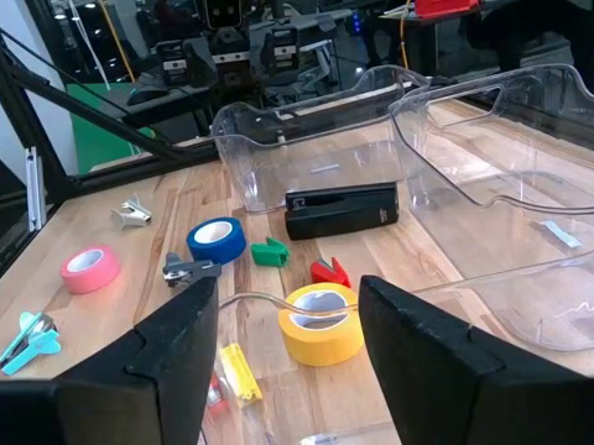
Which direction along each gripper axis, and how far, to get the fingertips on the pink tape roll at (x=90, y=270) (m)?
0.19 metres left, 0.14 metres down, 0.29 metres forward
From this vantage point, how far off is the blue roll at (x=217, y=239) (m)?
approx. 0.44 metres
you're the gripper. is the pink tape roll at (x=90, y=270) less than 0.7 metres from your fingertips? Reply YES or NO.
YES
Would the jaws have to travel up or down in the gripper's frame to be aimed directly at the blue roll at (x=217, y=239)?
down
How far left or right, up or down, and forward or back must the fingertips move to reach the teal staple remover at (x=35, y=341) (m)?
0.21 metres left, 0.17 metres down, 0.20 metres forward
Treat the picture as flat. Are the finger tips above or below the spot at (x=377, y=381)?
above
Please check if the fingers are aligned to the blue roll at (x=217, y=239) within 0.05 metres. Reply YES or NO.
NO
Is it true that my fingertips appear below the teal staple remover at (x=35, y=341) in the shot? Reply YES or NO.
NO
